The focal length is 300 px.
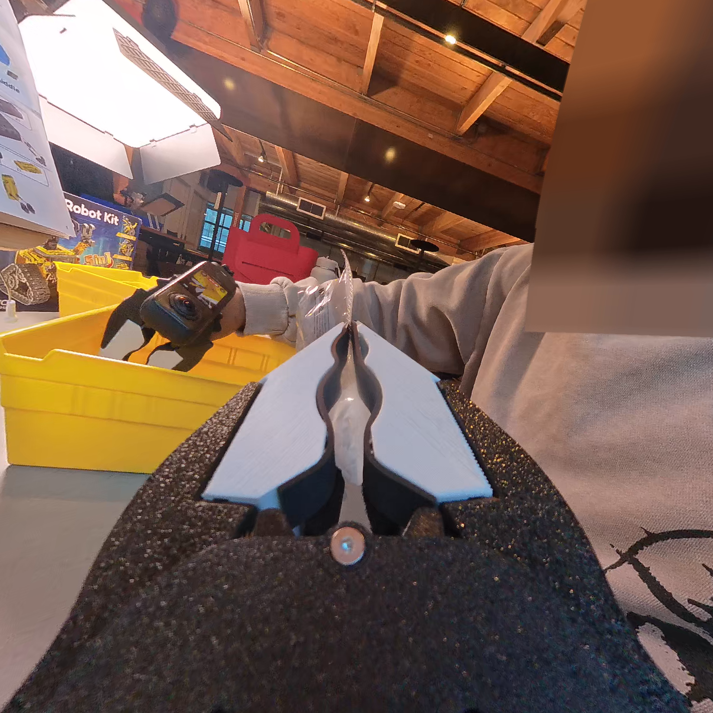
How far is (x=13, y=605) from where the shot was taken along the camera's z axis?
151 mm

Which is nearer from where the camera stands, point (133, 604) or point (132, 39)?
point (133, 604)

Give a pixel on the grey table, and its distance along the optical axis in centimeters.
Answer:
[50, 540], 18.5 centimeters

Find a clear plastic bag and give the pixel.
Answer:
[328,305]

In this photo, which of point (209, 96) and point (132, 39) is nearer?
point (132, 39)

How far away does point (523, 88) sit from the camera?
3007 millimetres

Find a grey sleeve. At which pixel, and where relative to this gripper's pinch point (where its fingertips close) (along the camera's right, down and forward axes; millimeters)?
(424, 308), offset (99, -55, 283)

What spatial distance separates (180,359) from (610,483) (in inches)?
15.69

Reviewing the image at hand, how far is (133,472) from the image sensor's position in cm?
25.3

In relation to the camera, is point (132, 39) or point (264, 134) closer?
point (132, 39)

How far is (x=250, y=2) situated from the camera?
272.3 cm

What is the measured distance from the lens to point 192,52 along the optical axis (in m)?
3.315

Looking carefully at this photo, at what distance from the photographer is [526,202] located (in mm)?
3947

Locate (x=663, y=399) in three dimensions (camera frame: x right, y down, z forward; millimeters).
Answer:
(209, 30, 204)

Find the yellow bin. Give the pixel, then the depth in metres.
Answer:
(96, 405), 0.225 metres

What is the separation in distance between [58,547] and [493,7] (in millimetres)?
3897

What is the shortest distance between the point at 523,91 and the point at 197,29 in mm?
3442

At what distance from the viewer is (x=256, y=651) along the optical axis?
0.041 metres

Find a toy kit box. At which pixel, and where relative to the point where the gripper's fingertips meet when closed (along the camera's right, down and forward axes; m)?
[104, 231], offset (-0.517, -0.242, 0.461)

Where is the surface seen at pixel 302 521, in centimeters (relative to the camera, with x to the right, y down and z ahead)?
(-1.4, 4.1, 7.5)

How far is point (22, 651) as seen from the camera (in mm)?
137

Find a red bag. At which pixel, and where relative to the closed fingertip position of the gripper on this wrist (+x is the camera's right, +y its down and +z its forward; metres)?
(266, 250), offset (-0.334, -0.377, 0.956)

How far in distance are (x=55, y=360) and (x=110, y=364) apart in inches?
1.21
